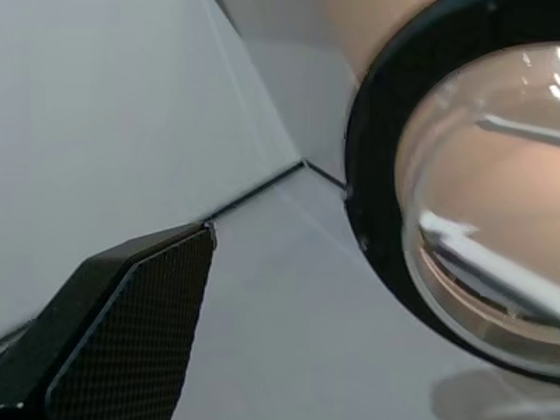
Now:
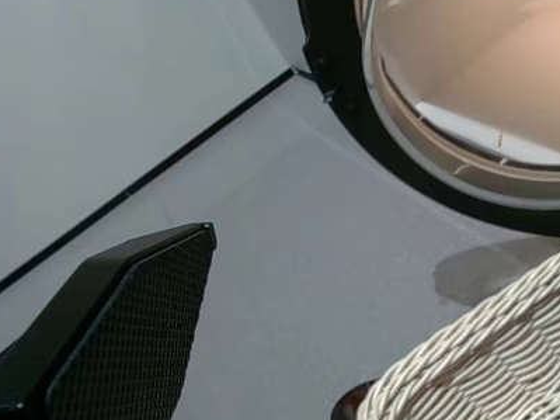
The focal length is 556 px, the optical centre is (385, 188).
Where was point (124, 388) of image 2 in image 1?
on the gripper
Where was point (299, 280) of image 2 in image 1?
[297, 384]
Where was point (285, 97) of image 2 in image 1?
[294, 189]
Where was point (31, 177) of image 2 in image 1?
[37, 245]
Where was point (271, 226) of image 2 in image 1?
[272, 323]
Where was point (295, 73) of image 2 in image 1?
[306, 166]
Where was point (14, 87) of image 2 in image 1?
[38, 159]
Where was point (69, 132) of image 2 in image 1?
[82, 205]
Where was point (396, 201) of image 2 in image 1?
[398, 312]
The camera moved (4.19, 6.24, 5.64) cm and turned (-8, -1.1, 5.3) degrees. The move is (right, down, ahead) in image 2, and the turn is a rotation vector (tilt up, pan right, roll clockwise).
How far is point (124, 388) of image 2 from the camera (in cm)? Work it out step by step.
Same point in image 1: it moves with the camera, so can't triangulate
Estimated depth ≈ 7.6 cm
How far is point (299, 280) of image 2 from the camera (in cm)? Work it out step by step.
Same point in image 1: (297, 384)
Lens distortion: small
Without the rotation = (297, 384) rotated by (8, 1.1, -5.3) degrees = (325, 306)
Parallax in x = 325 - 299 = 26 px
Pixels from centre = 325 - 385 = -60 px
Depth = (focal length · move right - pixels from centre · move ahead) / parallax = (556 · 4.19 - (-60) · 5.64) / 26 = (2329.64 - (-338.4)) / 26 = 2668.04 / 26 = 102.6 cm
